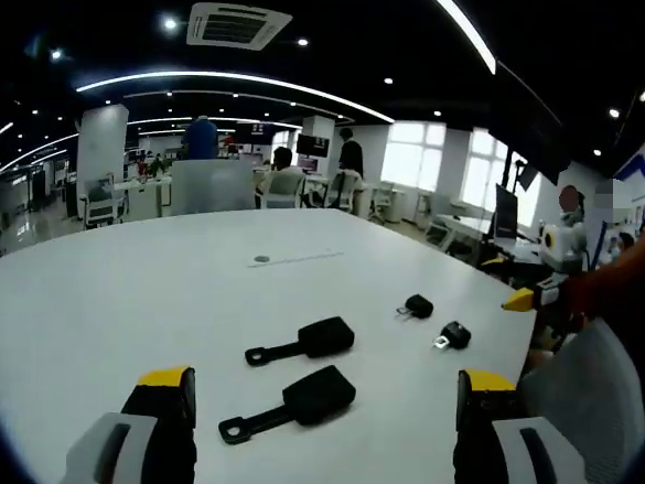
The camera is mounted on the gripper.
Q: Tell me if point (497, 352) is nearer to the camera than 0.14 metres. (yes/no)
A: No.
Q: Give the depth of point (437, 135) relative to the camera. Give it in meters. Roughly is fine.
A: ~4.1 metres.
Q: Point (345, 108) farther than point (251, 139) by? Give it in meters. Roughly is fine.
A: ~2.2 metres.
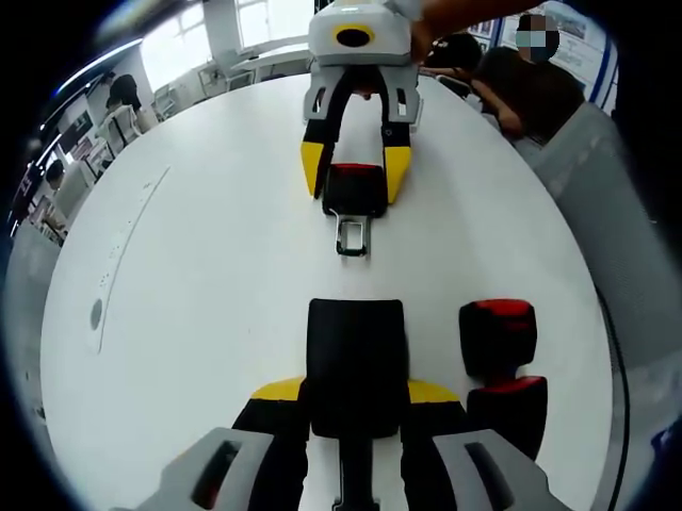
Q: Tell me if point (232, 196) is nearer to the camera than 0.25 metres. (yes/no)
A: Yes.
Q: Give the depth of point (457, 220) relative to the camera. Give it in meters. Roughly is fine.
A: ~0.2 metres.
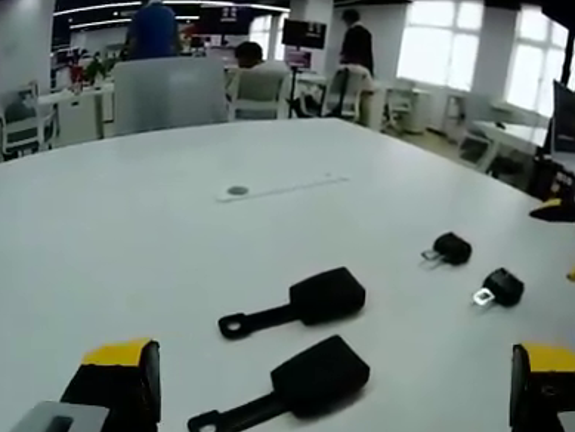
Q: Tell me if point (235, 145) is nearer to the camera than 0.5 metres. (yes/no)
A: No.
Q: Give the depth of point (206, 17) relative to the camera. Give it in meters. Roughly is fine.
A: ~3.0 metres.
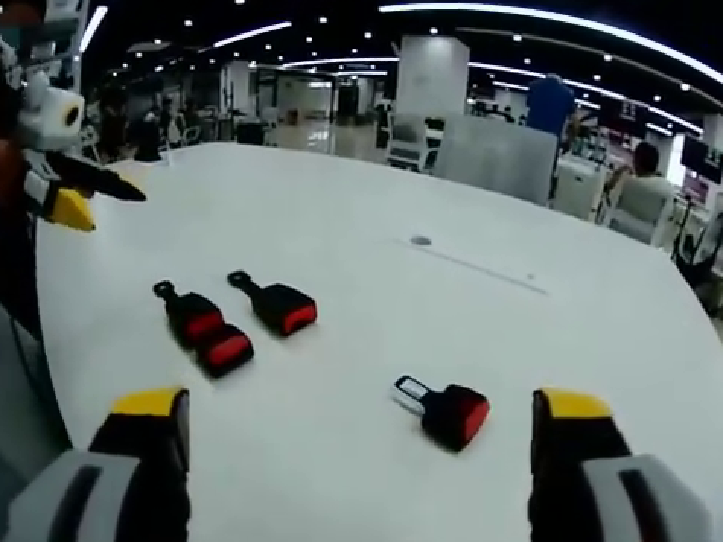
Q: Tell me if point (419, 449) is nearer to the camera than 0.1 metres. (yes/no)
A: No.
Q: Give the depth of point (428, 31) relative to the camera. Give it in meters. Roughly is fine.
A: ~4.6 metres.
